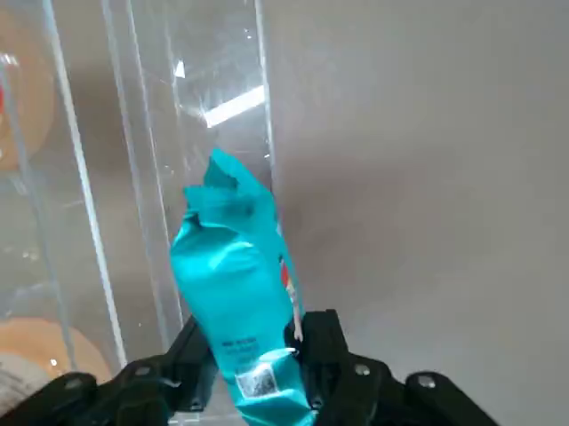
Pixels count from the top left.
### Depth check: is the shelf at (186,114) in front of the potato chips at (237,302) from the camera's point of view? Answer in JSON.
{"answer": false}

### how far between the shelf at (186,114) and the potato chips at (237,302)
Report lengths in mm. Answer in JSON.
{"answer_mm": 142}

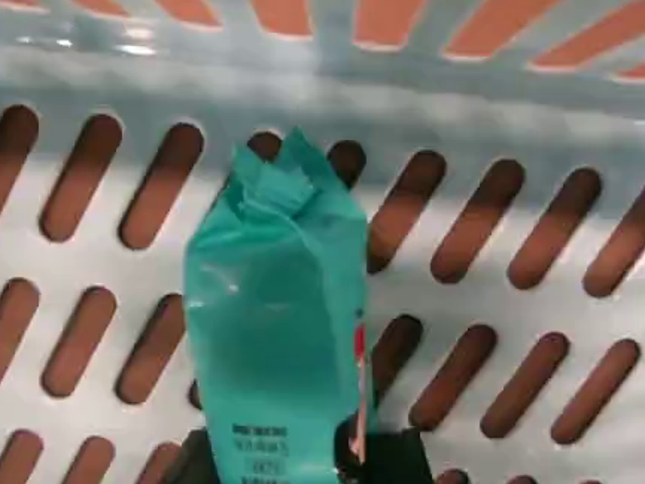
### how far between the spot at (32,428) and the spot at (33,334)
Report lengths in mm. Answer in JSON.
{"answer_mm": 30}

